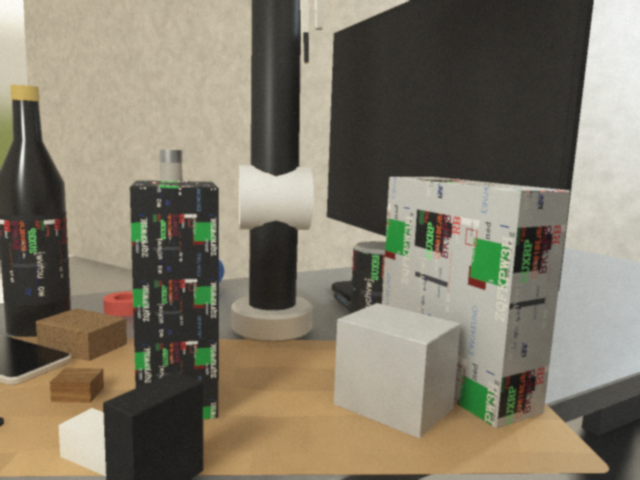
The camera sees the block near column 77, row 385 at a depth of 0.480 m.
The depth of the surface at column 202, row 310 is 0.443 m.
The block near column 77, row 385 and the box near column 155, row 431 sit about 0.179 m from each other.
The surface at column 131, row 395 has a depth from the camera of 0.351 m.
